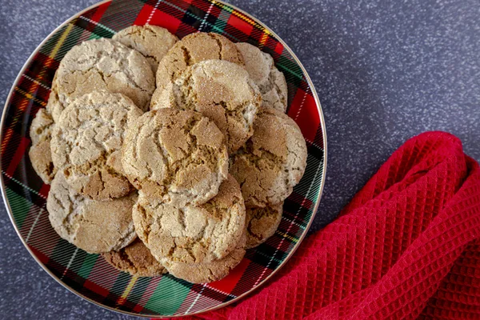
The width of the stack of cookie at 166,150 is 19.1 centimeters.
Judging from the image, the cookie at 192,226 is about 7.4 centimeters long.
From the viewpoint of this photo, the cookie at 192,226 is 43.8 centimeters away.
The estimated distance from the cookie at 192,226 to the stack of cookie at 166,150 is 5.6 centimeters.
